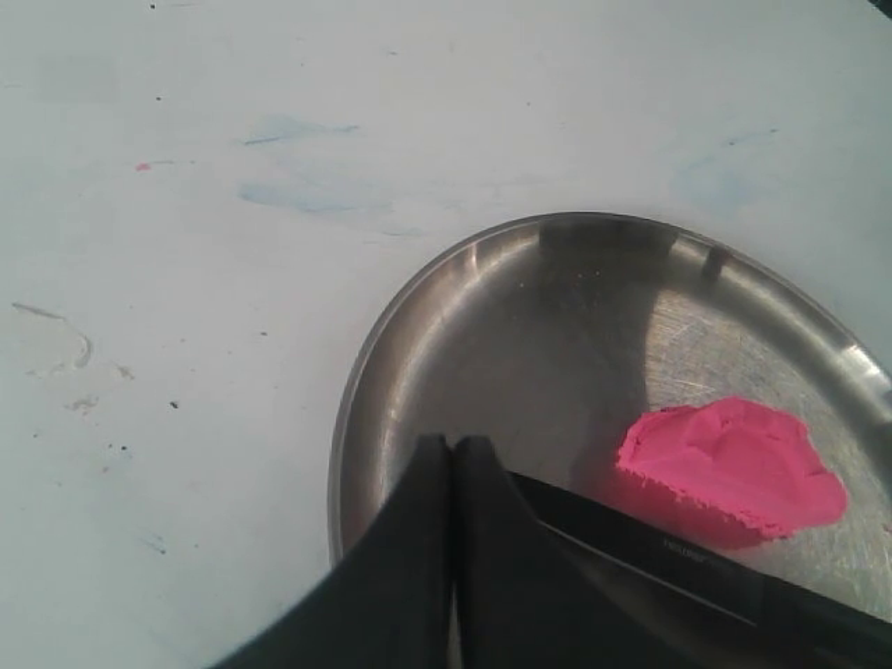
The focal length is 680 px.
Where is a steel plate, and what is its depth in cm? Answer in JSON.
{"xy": [555, 326], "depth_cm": 28.9}
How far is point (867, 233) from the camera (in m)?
0.39
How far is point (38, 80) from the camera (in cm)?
29.6
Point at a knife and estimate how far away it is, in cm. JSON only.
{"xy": [778, 606], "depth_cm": 22.4}
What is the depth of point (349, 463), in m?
0.22
